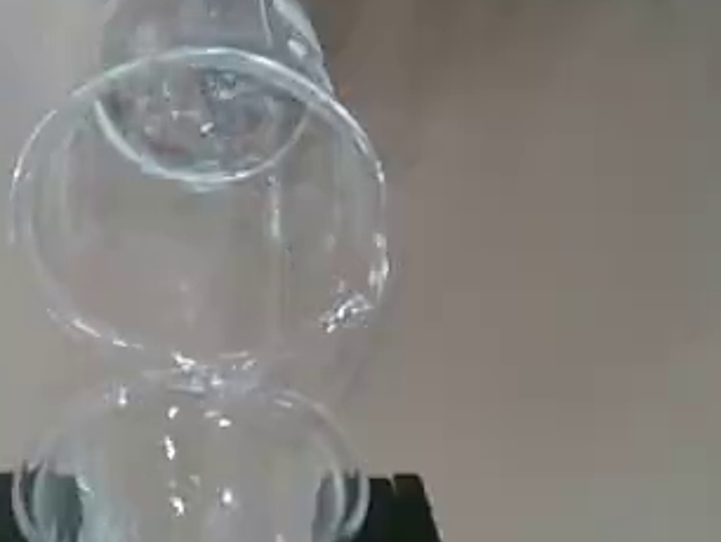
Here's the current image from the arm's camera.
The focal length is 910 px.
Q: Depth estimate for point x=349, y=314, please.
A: 32.1 cm.
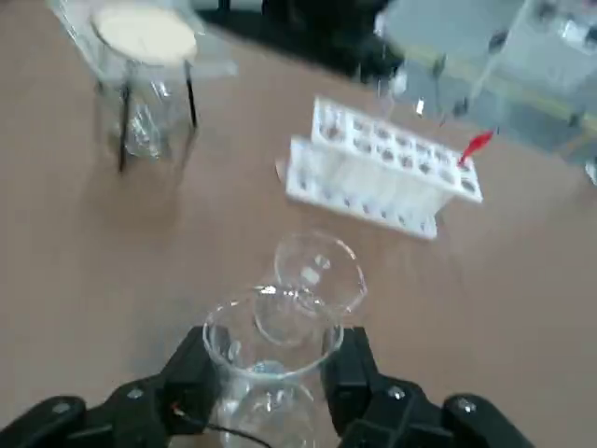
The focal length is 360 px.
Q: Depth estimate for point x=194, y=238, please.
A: 37.6 cm.
